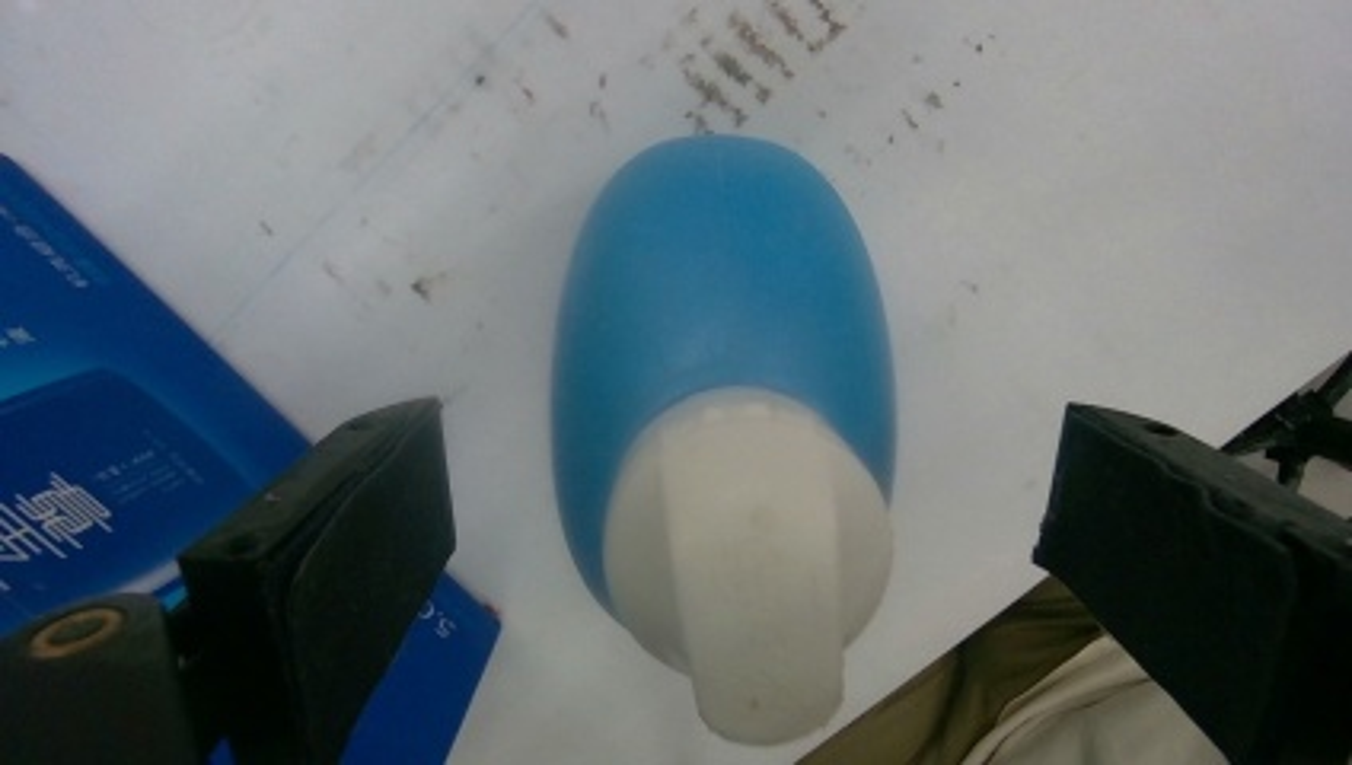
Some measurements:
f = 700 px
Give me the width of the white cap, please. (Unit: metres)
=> 0.031
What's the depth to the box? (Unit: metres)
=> 0.203
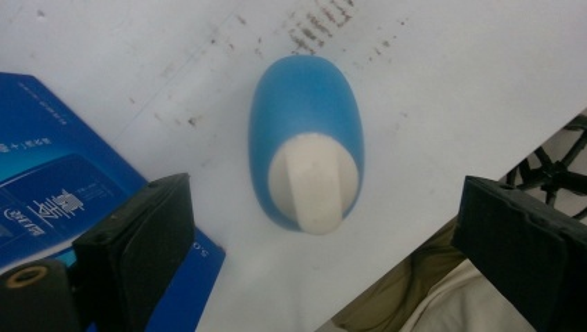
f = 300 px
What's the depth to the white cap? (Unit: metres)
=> 0.100
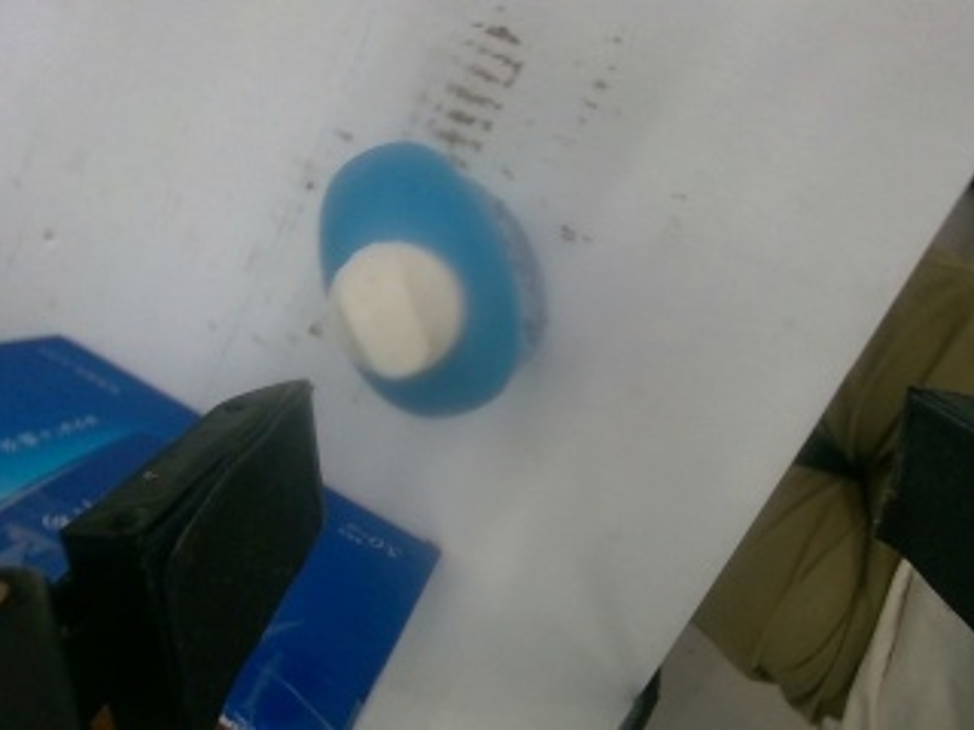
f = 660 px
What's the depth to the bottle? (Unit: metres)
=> 0.159
